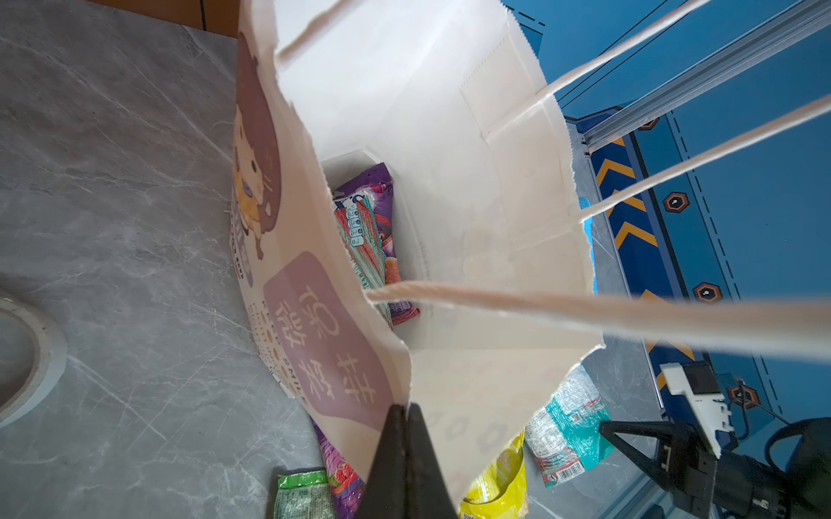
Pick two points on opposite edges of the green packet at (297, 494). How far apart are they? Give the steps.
Physical size ≈ 5.2 cm
Opposite edges: (276, 494), (330, 494)
Size in the image = 330 - 276 = 54 px
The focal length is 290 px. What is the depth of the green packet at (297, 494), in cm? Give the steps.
Distance = focal length · physical size / size in the image = 290 · 5.2 / 54 = 27.9 cm
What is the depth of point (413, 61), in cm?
18.8
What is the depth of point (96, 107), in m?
0.28
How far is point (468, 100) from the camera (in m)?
0.20
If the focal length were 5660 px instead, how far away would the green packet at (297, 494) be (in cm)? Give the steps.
Distance = focal length · physical size / size in the image = 5660 · 5.2 / 54 = 545.0 cm
